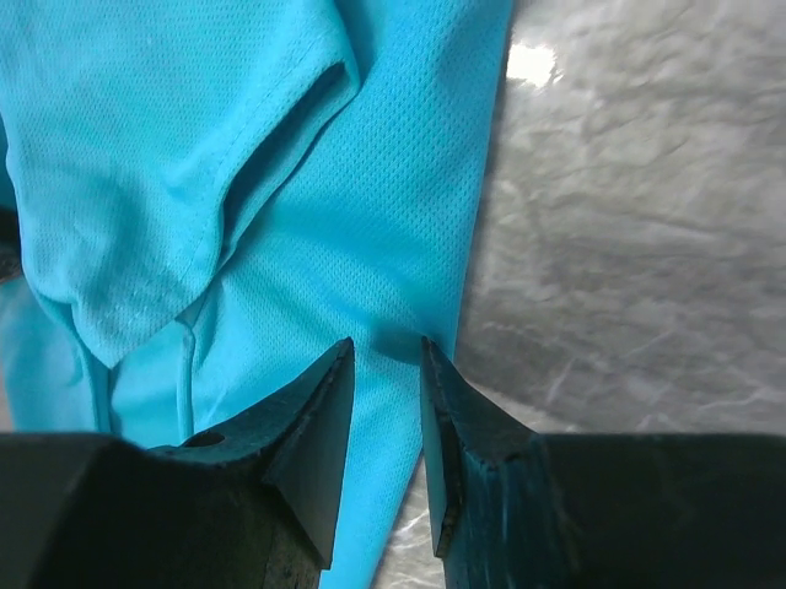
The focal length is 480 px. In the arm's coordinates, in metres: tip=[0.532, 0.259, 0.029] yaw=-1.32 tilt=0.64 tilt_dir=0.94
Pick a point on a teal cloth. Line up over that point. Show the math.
Teal cloth: at (247, 178)
Going straight down, the gripper lands at: (388, 348)
Error right in the picture ~ -0.044 m
Error up in the picture ~ 0.050 m
Picture right, in the arm's axes = (cos(yaw), sin(yaw)) = (cos(-1.32), sin(-1.32)) = (0.248, -0.969)
Picture up, in the arm's axes = (-sin(yaw), cos(yaw)) = (0.969, 0.248)
Move = error right * picture right + error up * picture up = -0.044 * (0.248, -0.969) + 0.050 * (0.969, 0.248) = (0.038, 0.055) m
New position = tip + move = (0.532, 0.259) + (0.038, 0.055) = (0.570, 0.314) m
Length of the move = sqrt(0.038**2 + 0.055**2) = 0.067 m
Lined up to begin with (within 0.02 m)? 0.067 >= 0.02, so no
